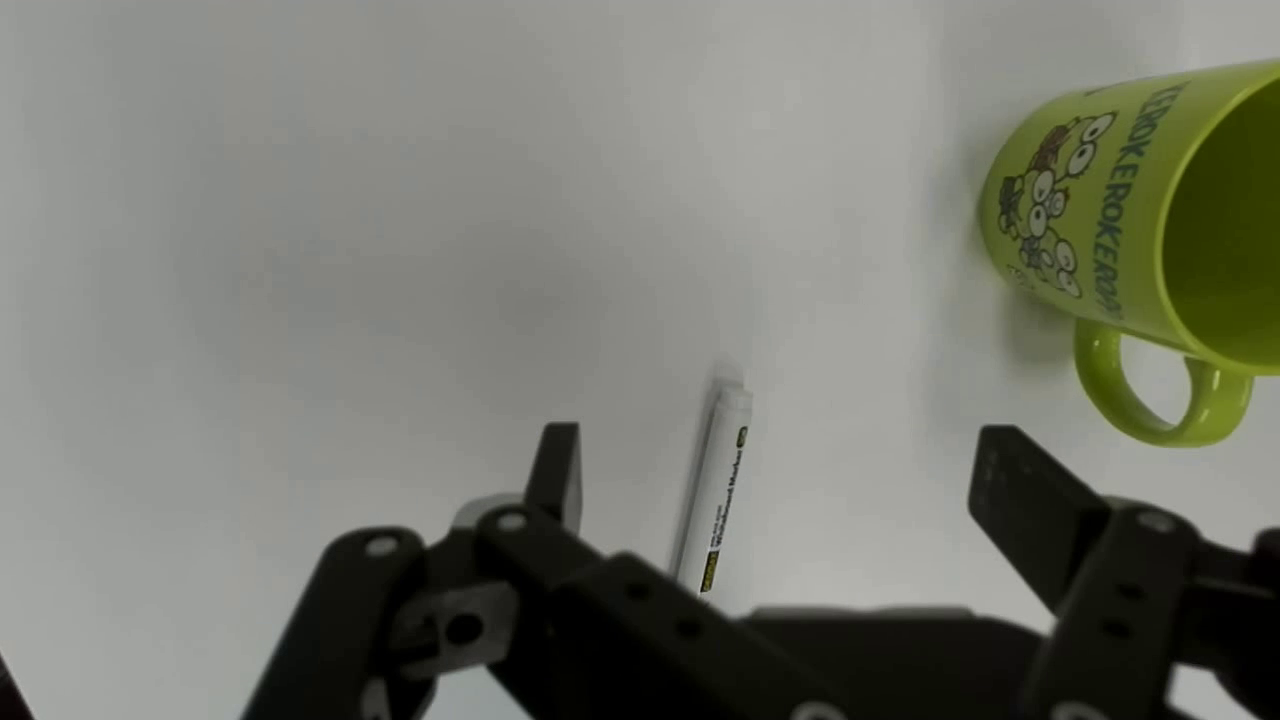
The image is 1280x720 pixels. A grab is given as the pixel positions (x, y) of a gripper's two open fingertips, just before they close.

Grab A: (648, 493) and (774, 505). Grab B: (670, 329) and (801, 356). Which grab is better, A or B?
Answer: A

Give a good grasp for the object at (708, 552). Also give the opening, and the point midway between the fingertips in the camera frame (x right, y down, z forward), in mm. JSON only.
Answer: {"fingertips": [[649, 491], [773, 503]], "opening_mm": 53, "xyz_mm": [29, 57, 309]}

